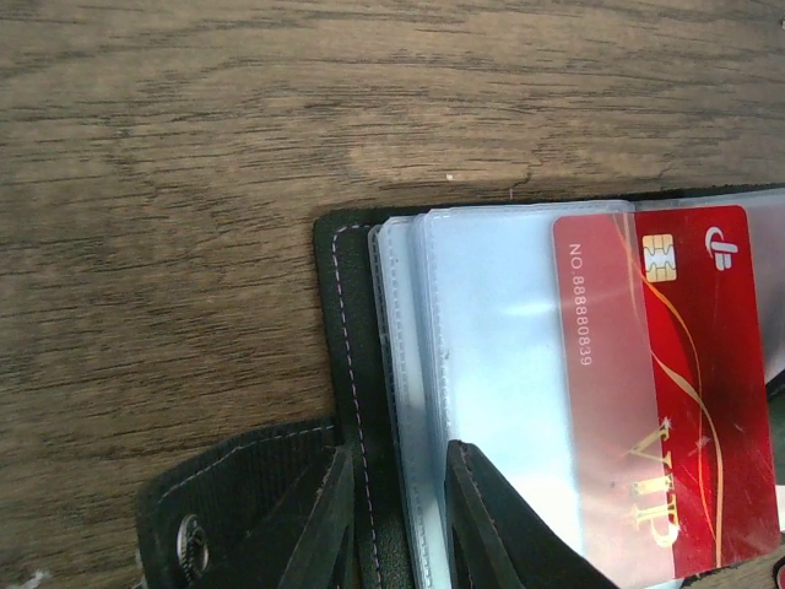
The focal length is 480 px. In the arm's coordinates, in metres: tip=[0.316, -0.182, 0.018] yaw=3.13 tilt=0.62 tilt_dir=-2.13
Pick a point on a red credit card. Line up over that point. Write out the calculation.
Red credit card: pixel (671, 432)
Going straight down, the gripper lands at: (400, 473)
Gap right in the image ~ 0.065 m
Gap up in the image ~ 0.005 m
Image right, in the arm's axes = (cos(yaw), sin(yaw)) = (cos(3.13), sin(3.13)) = (-1.000, 0.012)
Image up, in the arm's axes = (-sin(yaw), cos(yaw)) = (-0.012, -1.000)
Move = gap right * image right + gap up * image up = 0.065 * (-1.000, 0.012) + 0.005 * (-0.012, -1.000) = (-0.065, -0.004) m
Target = tip + move = (0.316, -0.182) + (-0.065, -0.004) = (0.251, -0.186) m
Length of the move = sqrt((-0.065)**2 + (-0.004)**2) = 0.065 m
Lined up before moving (within 0.02 m)? 0.065 >= 0.02, so no
